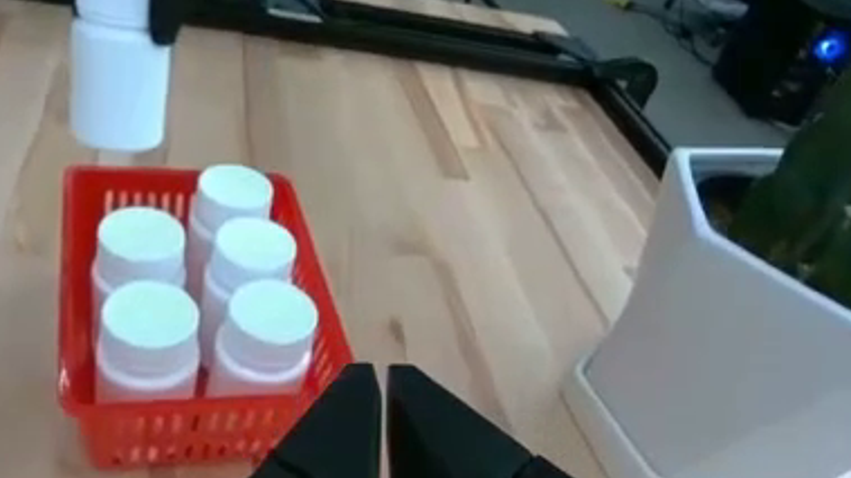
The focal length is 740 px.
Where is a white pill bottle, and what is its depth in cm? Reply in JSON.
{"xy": [120, 72], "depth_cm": 28.6}
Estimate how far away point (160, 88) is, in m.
0.30
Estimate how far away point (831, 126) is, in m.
0.28
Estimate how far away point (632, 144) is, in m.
0.66
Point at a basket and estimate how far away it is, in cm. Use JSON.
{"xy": [200, 429], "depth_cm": 28.3}
